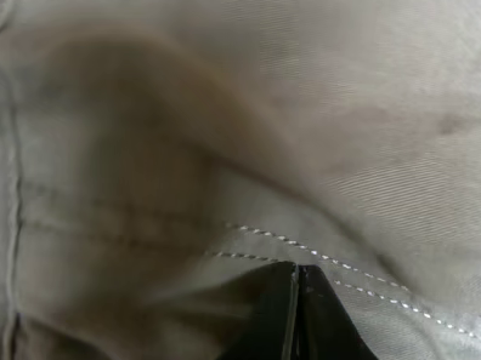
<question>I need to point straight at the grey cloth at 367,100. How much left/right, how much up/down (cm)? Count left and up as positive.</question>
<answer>[-2.0, 3.5]</answer>
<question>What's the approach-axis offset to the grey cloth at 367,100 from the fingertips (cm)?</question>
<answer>3.4</answer>
